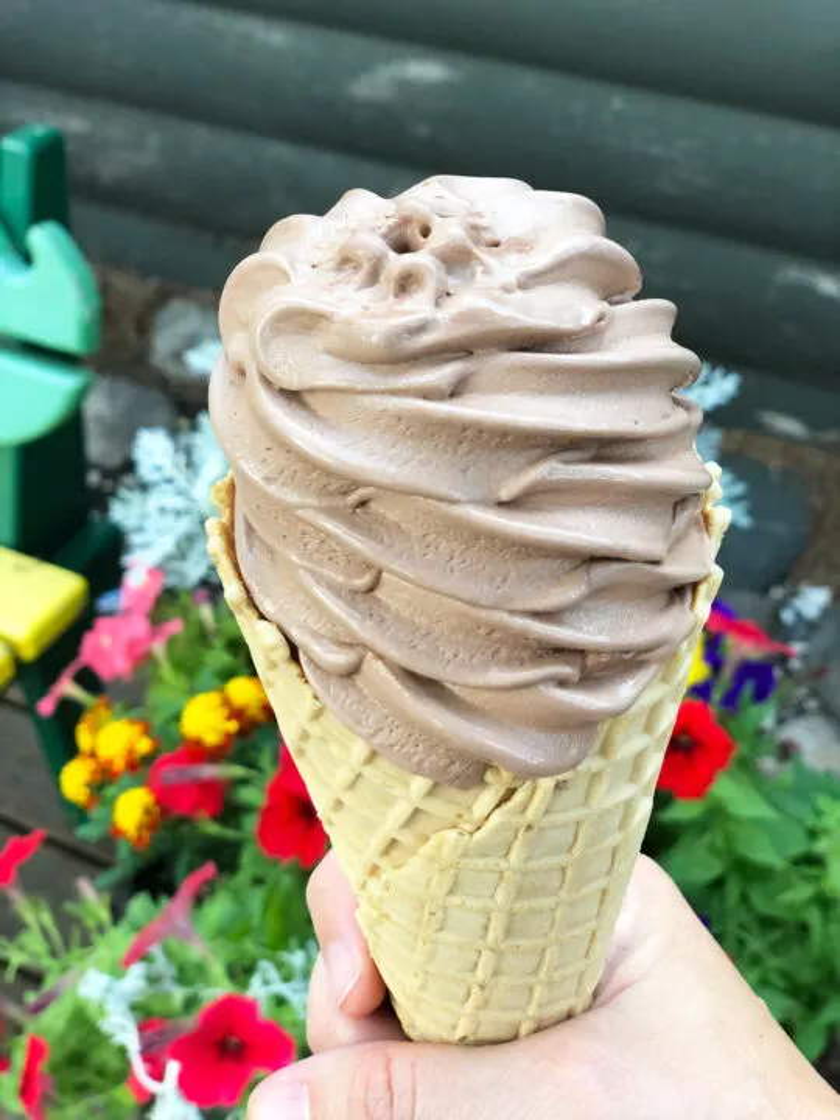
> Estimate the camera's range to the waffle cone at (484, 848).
Roughly 28.9 centimeters.
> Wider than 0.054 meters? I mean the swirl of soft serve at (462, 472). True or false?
True.
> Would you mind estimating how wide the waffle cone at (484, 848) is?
Close to 10.0 centimeters.
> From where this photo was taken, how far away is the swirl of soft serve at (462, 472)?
Maybe 27.1 centimeters.
